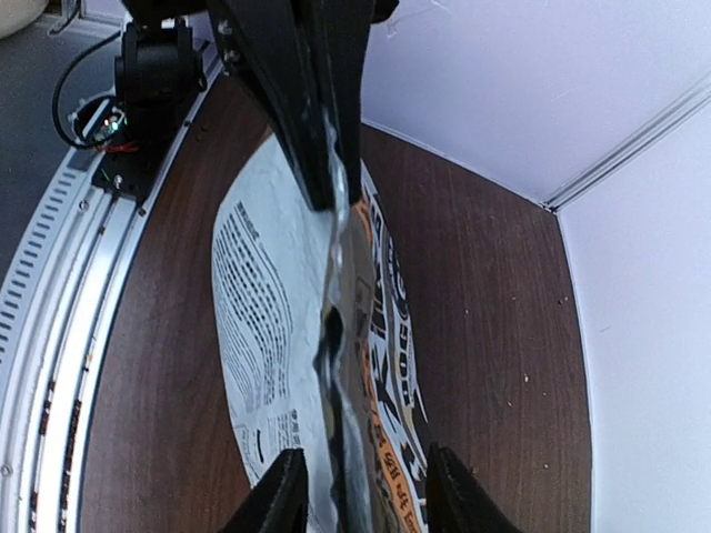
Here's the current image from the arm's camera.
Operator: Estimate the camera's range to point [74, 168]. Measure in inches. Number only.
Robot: 12.9
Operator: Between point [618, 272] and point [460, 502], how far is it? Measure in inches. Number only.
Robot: 27.8
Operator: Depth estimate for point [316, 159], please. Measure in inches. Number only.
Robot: 3.9
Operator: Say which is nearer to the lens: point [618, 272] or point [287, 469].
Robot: point [287, 469]
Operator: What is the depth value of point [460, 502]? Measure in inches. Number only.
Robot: 2.4
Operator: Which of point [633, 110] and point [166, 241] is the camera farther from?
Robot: point [633, 110]
